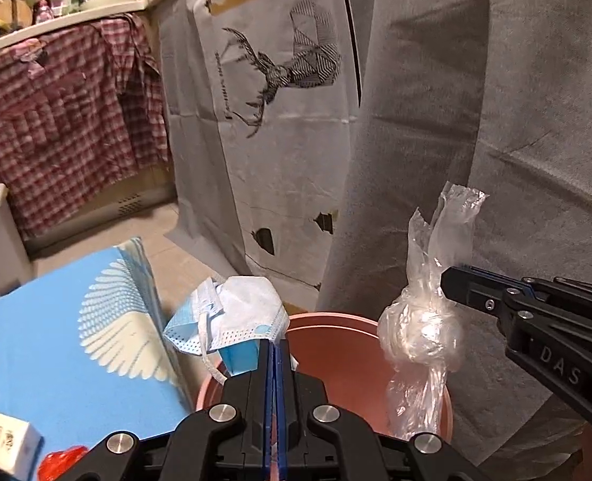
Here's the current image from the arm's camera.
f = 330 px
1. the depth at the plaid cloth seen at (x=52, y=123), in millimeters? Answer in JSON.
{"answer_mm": 791}
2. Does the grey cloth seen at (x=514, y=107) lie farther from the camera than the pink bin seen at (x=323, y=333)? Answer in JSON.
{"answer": false}
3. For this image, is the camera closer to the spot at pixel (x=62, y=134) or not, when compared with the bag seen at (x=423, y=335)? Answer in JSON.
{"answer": false}
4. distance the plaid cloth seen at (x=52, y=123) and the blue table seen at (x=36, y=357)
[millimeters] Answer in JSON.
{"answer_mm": 894}
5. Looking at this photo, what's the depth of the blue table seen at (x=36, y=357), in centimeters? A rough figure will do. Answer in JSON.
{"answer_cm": 26}
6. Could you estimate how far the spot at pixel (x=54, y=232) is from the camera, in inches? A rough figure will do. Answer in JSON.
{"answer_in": 39}
